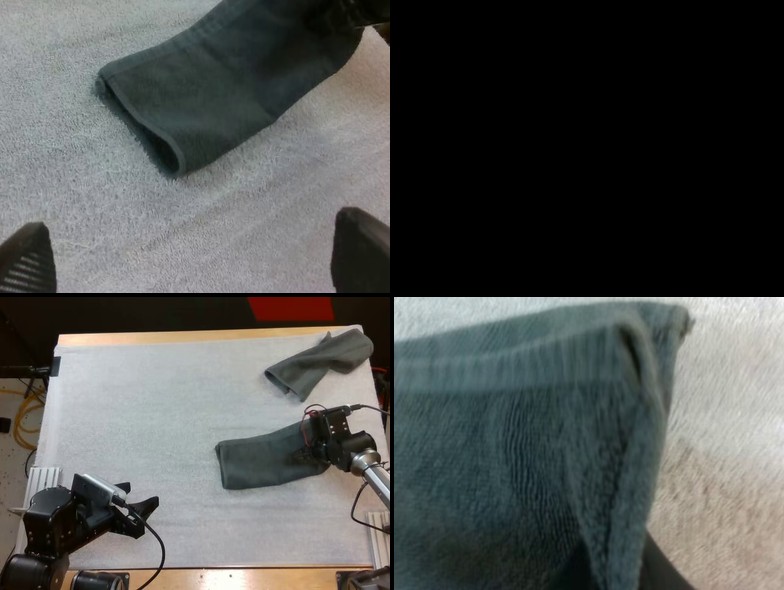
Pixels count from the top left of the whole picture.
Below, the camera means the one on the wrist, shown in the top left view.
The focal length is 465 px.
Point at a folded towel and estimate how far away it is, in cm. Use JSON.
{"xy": [228, 95], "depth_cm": 42.2}
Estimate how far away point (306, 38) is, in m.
0.444
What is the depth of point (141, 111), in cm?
37.8
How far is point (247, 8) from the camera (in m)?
0.440
